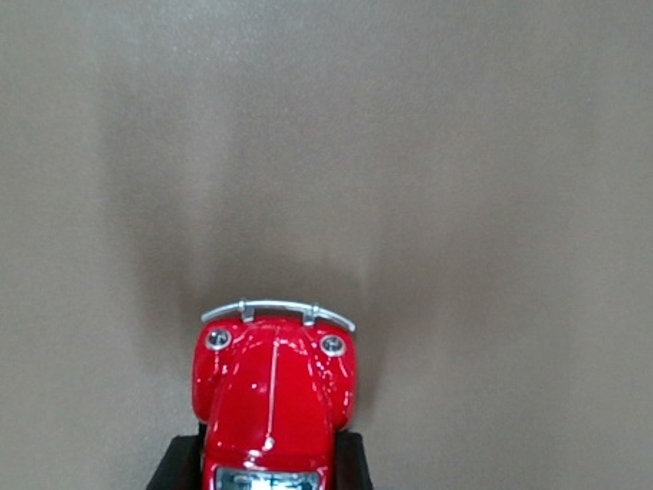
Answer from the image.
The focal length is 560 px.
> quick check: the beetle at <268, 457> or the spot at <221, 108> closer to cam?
the beetle at <268, 457>
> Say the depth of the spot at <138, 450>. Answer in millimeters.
163 millimeters
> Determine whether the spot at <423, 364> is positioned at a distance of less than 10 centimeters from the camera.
no
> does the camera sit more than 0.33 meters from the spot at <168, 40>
no
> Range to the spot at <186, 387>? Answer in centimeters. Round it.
16 centimeters
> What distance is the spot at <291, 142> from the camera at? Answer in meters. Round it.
0.15 meters
